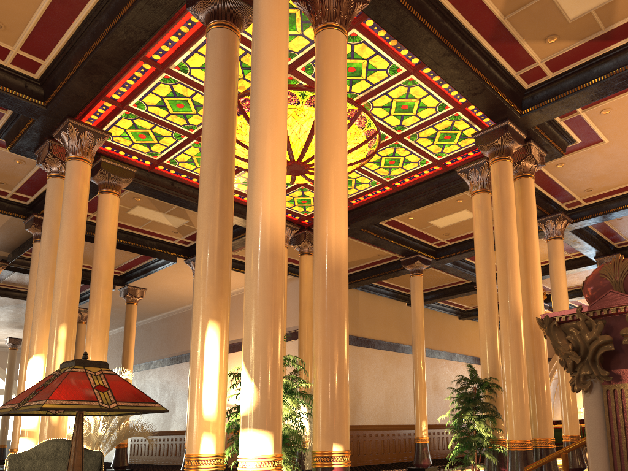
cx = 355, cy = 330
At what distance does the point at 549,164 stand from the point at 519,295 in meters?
3.83

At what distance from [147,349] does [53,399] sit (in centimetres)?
2394

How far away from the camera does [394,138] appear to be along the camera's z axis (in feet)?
30.9

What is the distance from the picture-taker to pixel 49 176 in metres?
8.83

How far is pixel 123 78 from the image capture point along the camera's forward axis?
7691 millimetres

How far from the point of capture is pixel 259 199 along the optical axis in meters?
4.68

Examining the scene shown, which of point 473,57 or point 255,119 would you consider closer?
point 255,119

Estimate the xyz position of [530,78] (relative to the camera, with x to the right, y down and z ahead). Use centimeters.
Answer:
(254, -375, 795)

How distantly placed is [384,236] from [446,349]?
9.95 m

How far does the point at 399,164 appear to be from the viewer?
10.3 metres

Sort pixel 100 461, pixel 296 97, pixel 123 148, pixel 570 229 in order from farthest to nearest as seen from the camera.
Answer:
pixel 570 229, pixel 123 148, pixel 296 97, pixel 100 461

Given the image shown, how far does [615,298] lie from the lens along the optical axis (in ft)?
5.12

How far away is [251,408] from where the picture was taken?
171 inches

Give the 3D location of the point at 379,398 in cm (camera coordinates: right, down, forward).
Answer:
(88, 242, 1883)

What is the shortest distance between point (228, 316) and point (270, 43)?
2.58 meters

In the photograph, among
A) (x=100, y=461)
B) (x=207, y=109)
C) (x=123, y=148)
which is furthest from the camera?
(x=123, y=148)

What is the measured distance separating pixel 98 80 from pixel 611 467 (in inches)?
320

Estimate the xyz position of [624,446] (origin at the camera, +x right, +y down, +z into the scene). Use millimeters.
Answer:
(798, 341, 1574)

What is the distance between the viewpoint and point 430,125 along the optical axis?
9059 millimetres

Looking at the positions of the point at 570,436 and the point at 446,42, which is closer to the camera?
the point at 446,42

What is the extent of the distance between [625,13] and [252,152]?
17.3 feet

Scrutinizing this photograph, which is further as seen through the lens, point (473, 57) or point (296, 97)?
point (296, 97)

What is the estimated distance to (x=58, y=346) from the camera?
25.3ft
